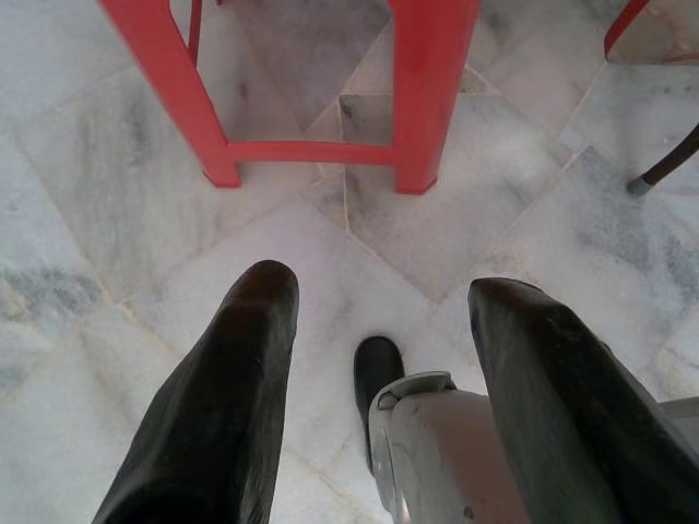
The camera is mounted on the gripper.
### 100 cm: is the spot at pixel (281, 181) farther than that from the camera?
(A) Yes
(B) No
(B)

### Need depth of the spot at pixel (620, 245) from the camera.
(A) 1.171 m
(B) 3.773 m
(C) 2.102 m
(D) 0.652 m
(D)

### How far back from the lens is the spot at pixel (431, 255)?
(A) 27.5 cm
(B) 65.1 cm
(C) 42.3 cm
(B)

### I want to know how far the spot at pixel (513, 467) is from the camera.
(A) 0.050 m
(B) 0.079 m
(B)

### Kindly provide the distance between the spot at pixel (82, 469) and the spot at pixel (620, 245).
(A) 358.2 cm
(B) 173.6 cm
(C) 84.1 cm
(C)

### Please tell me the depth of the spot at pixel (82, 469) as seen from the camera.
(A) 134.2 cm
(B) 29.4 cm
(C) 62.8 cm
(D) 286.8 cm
(C)

